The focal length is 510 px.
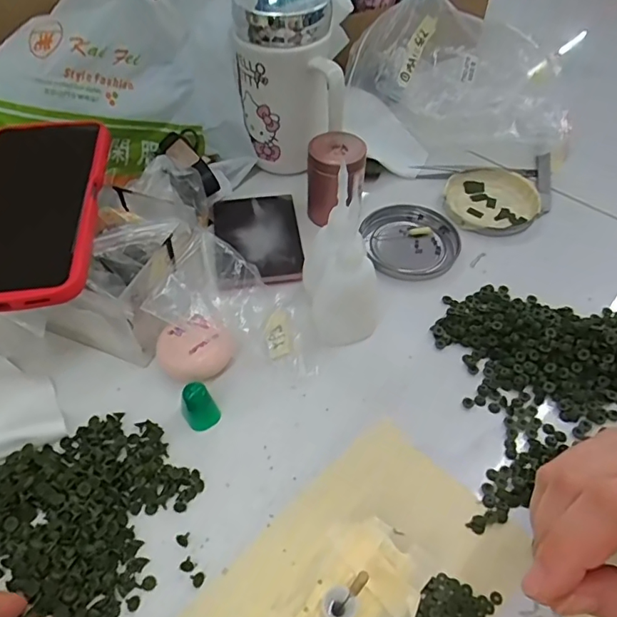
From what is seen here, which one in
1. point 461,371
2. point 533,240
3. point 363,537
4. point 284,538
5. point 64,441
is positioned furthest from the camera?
point 533,240

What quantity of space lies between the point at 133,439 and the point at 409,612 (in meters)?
0.181

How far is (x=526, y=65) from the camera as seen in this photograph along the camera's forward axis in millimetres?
486

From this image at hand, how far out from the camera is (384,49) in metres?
0.474

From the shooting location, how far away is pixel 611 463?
0.189m

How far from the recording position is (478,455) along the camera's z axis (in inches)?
11.93

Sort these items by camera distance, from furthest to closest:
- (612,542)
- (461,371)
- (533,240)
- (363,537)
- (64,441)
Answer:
1. (533,240)
2. (461,371)
3. (64,441)
4. (363,537)
5. (612,542)

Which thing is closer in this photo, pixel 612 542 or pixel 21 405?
pixel 612 542

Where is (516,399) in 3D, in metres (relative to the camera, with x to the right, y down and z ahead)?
(0.133, 0.058, 0.323)

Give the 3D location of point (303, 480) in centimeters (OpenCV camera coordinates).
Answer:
(-0.3, 9.9, 29.0)

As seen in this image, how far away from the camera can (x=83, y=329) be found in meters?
0.335

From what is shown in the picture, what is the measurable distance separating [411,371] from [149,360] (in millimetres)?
176

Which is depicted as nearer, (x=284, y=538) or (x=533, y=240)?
(x=284, y=538)

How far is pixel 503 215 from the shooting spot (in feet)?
1.434

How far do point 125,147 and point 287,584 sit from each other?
1.215 ft

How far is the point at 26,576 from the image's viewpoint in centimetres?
25.1

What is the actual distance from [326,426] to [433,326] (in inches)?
4.33

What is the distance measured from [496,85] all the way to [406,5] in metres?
0.118

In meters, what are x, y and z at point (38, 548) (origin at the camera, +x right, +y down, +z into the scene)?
(-0.138, 0.123, 0.254)

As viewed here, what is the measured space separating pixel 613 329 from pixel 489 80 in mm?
294

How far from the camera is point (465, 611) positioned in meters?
0.249

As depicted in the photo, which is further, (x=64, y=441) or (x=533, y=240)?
(x=533, y=240)

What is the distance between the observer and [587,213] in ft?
1.455
